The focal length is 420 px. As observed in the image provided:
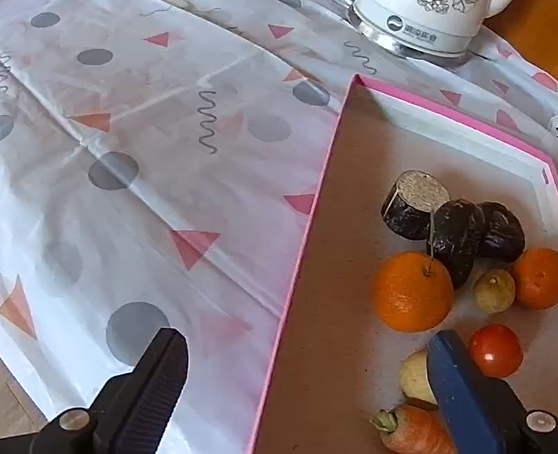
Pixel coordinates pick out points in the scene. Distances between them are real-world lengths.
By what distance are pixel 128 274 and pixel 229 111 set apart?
0.485ft

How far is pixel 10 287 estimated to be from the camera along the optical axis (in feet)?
0.646

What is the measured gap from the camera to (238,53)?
0.342m

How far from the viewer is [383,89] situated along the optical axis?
0.309 metres

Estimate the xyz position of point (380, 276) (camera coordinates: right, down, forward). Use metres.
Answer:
(0.048, 0.024, 0.198)

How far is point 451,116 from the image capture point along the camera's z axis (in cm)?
30.9

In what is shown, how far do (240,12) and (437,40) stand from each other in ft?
0.698

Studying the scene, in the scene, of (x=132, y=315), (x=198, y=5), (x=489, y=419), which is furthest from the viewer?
(x=198, y=5)

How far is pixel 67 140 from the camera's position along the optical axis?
0.792ft

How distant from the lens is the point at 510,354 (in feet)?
0.598

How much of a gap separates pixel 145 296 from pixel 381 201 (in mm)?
154

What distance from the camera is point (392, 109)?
1.029ft

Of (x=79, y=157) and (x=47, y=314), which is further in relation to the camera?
(x=79, y=157)

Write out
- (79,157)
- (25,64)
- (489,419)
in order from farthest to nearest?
1. (25,64)
2. (79,157)
3. (489,419)

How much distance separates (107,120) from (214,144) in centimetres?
7.5

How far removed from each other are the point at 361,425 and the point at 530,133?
325mm

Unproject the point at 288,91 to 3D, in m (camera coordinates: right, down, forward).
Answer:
(0.007, -0.107, 0.321)

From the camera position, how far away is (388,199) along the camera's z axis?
0.246 metres

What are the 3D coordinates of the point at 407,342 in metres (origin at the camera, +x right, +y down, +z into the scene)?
(0.065, 0.059, 0.203)

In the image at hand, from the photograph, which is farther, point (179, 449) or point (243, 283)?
point (243, 283)

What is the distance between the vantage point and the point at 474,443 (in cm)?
7.4

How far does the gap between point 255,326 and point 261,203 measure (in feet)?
0.255
